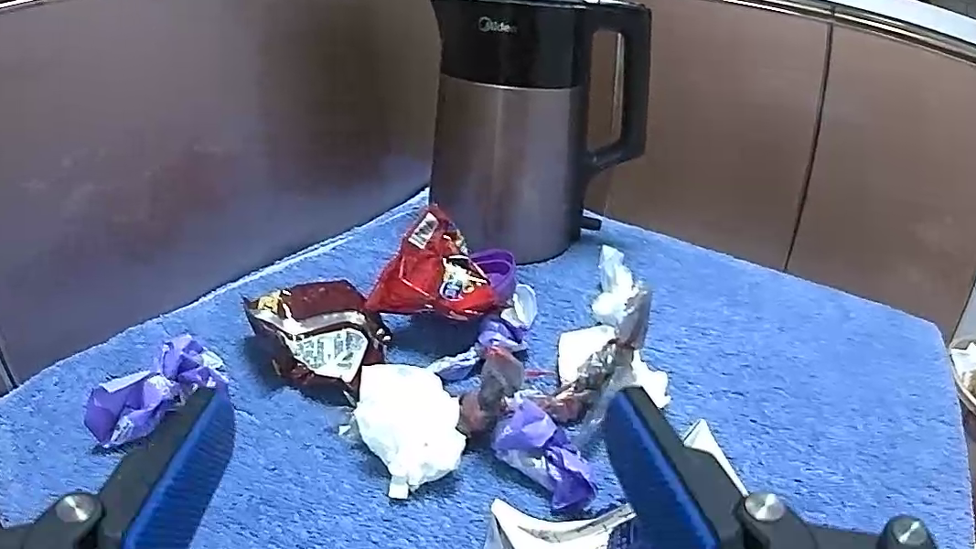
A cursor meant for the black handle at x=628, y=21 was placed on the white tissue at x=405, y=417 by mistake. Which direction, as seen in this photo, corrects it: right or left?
Right.
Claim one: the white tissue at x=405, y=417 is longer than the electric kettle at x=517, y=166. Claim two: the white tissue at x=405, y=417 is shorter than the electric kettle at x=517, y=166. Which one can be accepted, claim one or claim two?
Claim two.
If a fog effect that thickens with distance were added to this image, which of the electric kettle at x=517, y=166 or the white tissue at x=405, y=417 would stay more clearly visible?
The white tissue.
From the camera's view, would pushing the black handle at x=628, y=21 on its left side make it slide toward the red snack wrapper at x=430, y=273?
No.
